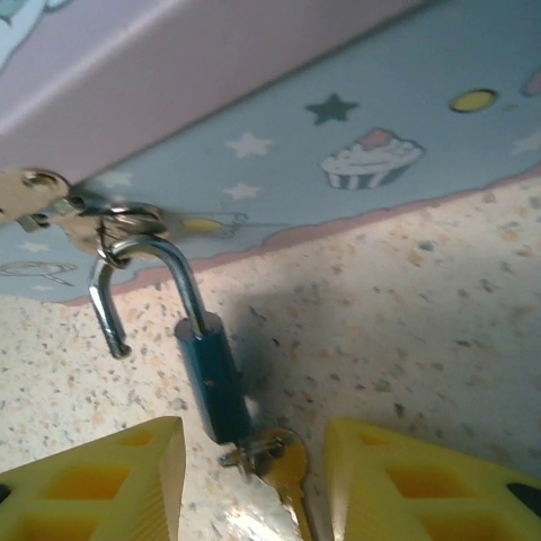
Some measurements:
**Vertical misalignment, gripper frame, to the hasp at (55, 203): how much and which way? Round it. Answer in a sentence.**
The vertical component of the hasp at (55, 203)'s offset from the gripper axis, in the wrist image, is 5 cm up.

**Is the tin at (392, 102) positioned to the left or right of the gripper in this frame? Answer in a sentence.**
To line up with the tin at (392, 102), the gripper must shift right.

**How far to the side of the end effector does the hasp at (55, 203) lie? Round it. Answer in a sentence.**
Measured left/right from the fingertips, the hasp at (55, 203) sits 4 cm to the left.

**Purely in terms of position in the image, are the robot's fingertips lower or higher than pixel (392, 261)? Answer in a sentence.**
The robot's fingertips are lower in the image.

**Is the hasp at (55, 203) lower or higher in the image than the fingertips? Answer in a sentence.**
The hasp at (55, 203) is higher in the image.

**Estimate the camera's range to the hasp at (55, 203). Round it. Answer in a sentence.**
The distance between the lens and the hasp at (55, 203) is 8 cm.

